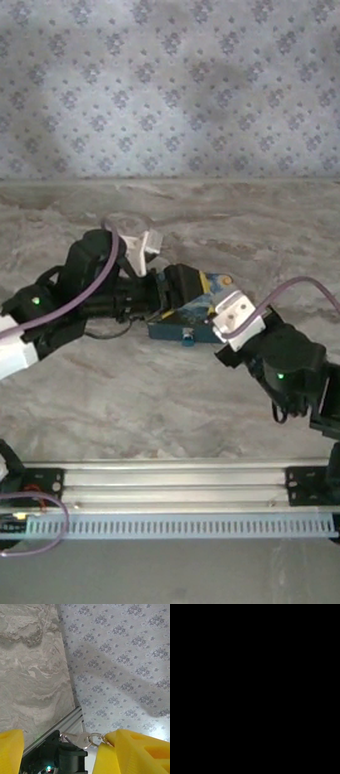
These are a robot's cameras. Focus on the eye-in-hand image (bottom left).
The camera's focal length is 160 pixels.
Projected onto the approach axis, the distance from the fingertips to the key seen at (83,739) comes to 269 mm.
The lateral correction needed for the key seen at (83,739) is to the right.
